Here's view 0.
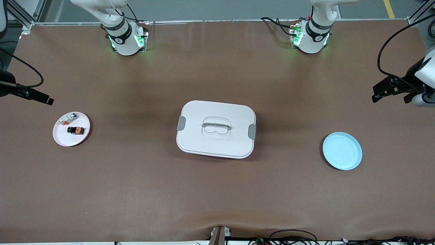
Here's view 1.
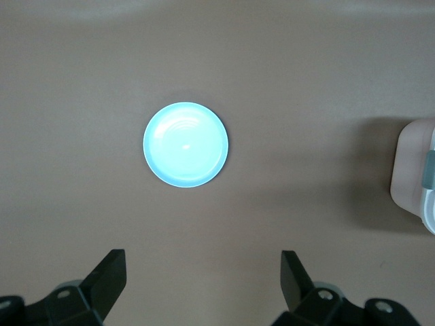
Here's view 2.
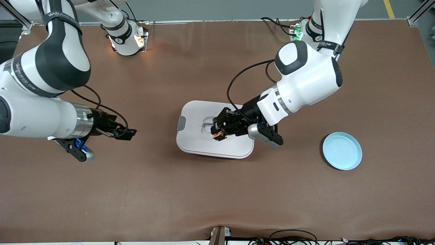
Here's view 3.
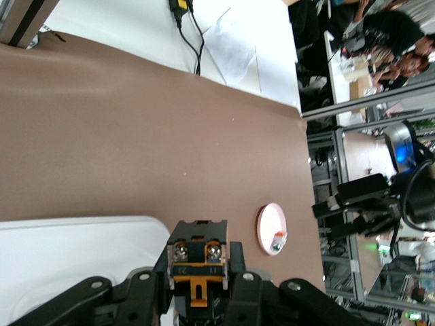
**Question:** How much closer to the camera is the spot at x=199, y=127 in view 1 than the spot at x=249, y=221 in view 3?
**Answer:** 11.7 inches

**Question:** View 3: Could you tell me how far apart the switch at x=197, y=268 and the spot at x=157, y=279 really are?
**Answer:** 0.7 inches

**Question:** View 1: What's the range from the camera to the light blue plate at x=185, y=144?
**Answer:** 23.0 inches

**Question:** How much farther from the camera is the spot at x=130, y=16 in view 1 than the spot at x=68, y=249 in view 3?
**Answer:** 9.3 inches

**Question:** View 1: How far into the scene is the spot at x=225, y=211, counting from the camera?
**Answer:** 23.7 inches

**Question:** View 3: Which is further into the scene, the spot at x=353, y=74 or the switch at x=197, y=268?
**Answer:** the spot at x=353, y=74

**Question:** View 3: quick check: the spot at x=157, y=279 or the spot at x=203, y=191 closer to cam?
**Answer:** the spot at x=157, y=279

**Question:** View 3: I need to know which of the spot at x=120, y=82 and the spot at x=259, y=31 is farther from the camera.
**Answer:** the spot at x=259, y=31

